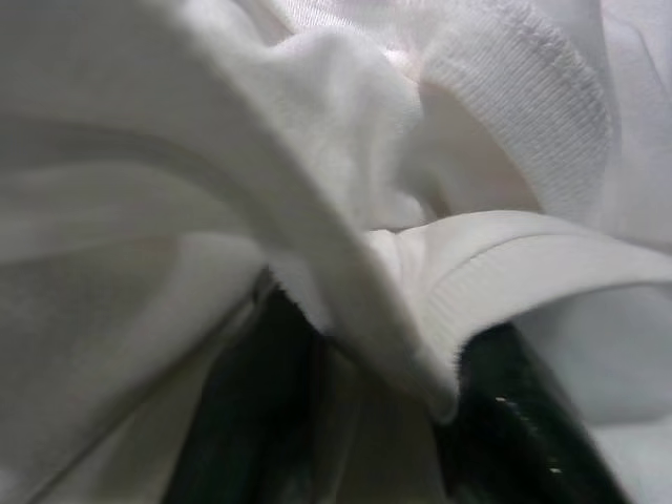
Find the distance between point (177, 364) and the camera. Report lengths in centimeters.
7.3cm
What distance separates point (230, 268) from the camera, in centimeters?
7.3cm
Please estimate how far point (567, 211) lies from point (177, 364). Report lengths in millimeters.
78mm
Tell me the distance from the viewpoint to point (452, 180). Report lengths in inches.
3.4in
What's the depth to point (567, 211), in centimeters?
8.4cm
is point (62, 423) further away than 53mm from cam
Yes
